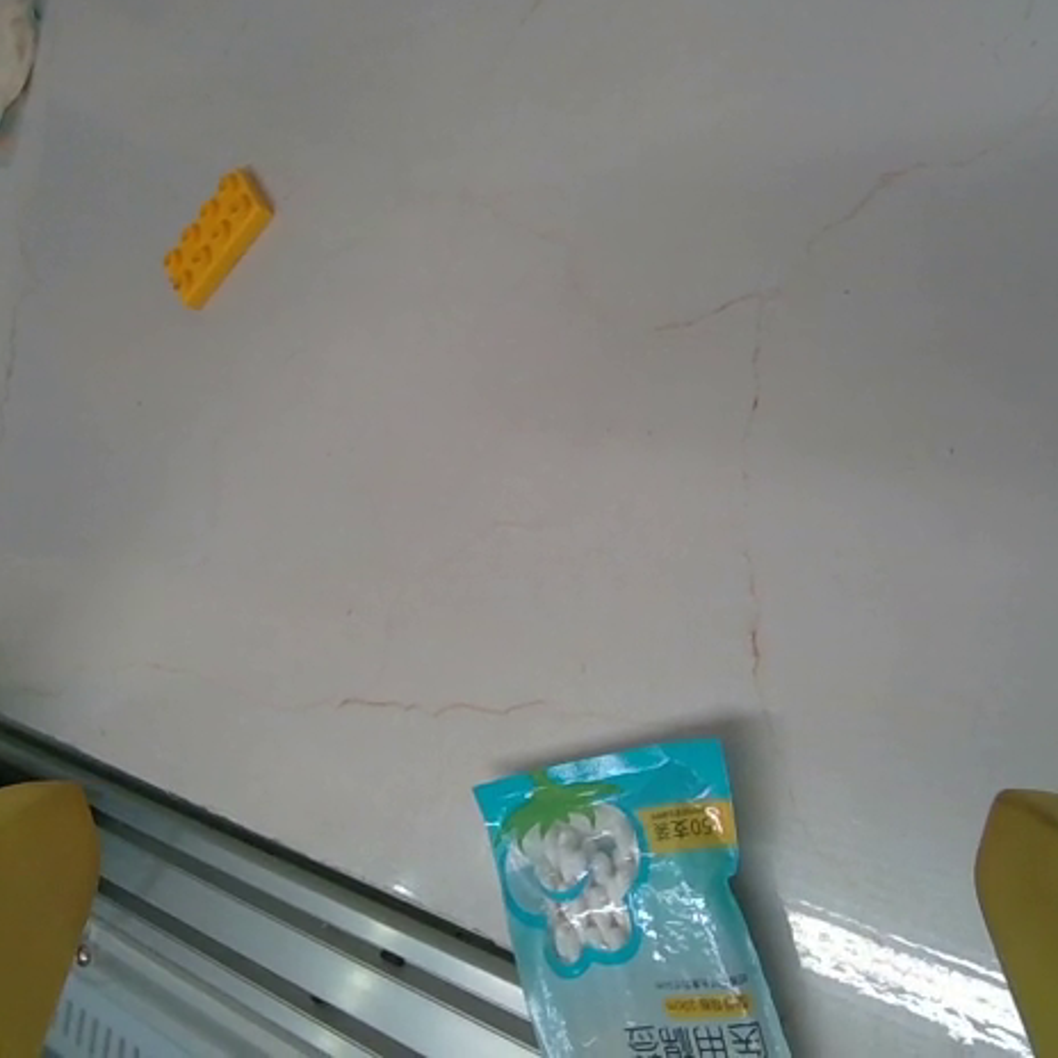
To shift the view from the yellow lego at (238,213) toward the snack packet at (616,842), should the camera pan left or right?
1. left
2. right
2.
Moving the snack packet at (616,842) and the yellow lego at (238,213) only sideways so that one eclipses the other as seen from the camera, which gets eclipsed, the yellow lego at (238,213) or the snack packet at (616,842)?
1. the snack packet
2. the yellow lego
2.
Suppose the yellow lego at (238,213) is dragged straight away from the snack packet at (616,842). Which way does it move in the camera's view, right or left?
1. left
2. right
1.
